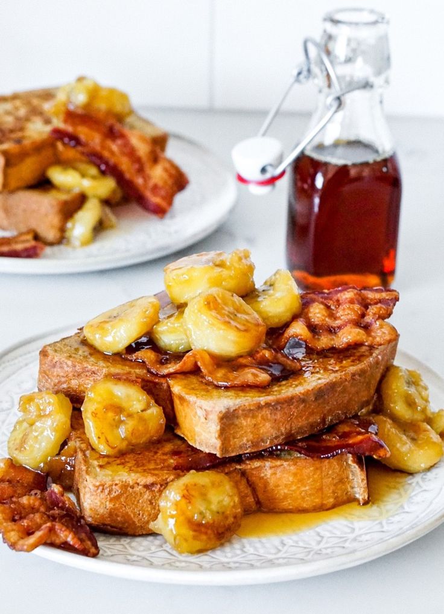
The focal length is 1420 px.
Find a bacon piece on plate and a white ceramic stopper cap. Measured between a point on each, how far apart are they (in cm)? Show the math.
Bacon piece on plate: pixel (124, 157), depth ≈ 80.2 cm
White ceramic stopper cap: pixel (257, 159), depth ≈ 64.6 cm
Difference in the image plane ≈ 7.3 cm
Depth difference = 80.2 - 64.6 = 15.6 cm
Distance = √(difference in the image plane² + depth difference²) = √(7.3² + 15.6²) = 17.2 cm
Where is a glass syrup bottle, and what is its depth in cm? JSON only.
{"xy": [348, 168], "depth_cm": 67.5}
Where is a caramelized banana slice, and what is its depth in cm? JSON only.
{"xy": [198, 511], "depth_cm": 50.4}
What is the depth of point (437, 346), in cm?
68.2
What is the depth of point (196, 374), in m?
0.539
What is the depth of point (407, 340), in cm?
68.7
